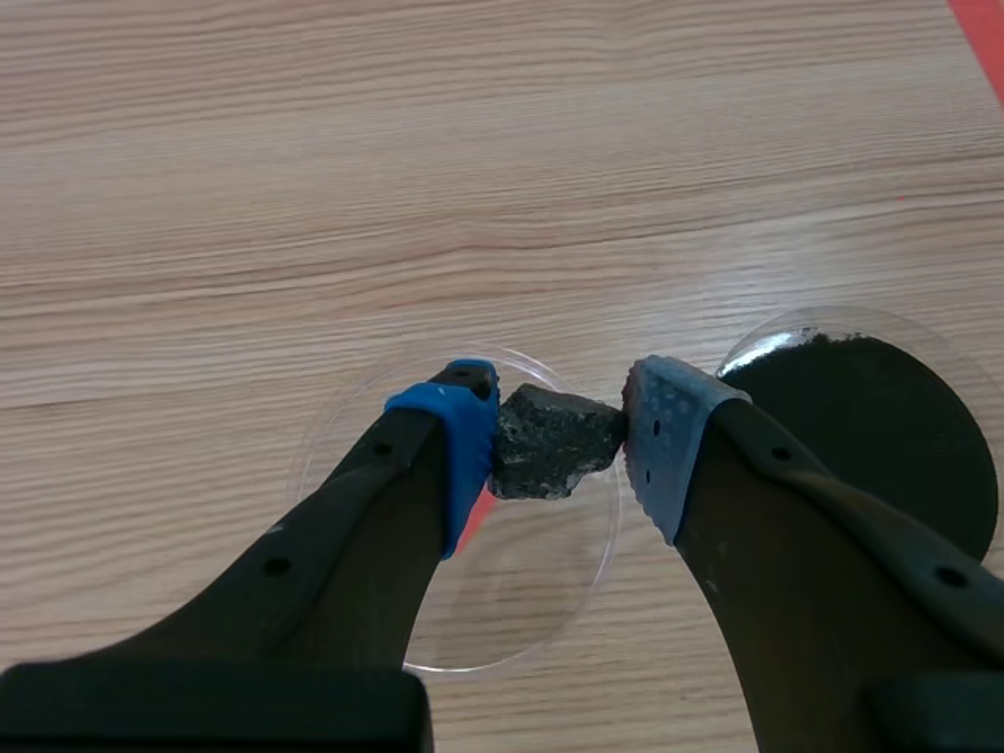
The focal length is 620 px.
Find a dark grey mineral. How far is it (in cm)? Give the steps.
Pixel: (556, 438)
Edges: (497, 438), (614, 457)
Apparent size = sqrt((614 - 497)^2 + (457 - 438)^2) = 119 px
Physical size: about 2.8 cm
Distance from the camera = focal length * physical size / apparent size = 620 * 2.8 / 119 = 14.6 cm
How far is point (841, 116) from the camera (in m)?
0.236
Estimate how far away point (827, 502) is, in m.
0.085
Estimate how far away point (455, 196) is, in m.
0.226
